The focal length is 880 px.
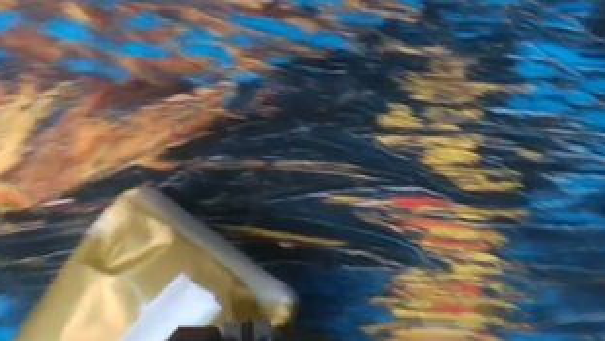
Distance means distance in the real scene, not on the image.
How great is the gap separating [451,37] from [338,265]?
0.372 ft

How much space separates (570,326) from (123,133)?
8.39 inches

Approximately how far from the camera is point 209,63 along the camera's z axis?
15.68 inches

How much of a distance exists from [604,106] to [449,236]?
8.8 cm

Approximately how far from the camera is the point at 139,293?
343mm

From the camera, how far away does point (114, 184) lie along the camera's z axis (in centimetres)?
40.1

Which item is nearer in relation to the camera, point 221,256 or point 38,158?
point 221,256

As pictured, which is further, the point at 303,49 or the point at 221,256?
the point at 303,49

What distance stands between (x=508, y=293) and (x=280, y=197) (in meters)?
0.107

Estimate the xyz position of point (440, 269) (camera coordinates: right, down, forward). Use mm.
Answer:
(60, 43, 394)

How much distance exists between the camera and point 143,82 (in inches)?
15.74

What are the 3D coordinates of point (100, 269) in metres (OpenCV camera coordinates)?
(-0.080, 0.039, 0.350)

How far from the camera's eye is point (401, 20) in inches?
15.56

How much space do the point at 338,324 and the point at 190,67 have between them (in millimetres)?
133

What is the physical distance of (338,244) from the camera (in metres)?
0.396

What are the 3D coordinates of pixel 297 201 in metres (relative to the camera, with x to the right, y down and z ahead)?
(-0.002, 0.014, 0.397)

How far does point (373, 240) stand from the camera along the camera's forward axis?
39.6 centimetres

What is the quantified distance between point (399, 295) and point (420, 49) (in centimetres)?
10.9

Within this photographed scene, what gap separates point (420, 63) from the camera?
394 millimetres

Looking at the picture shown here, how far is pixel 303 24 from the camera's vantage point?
39.7cm
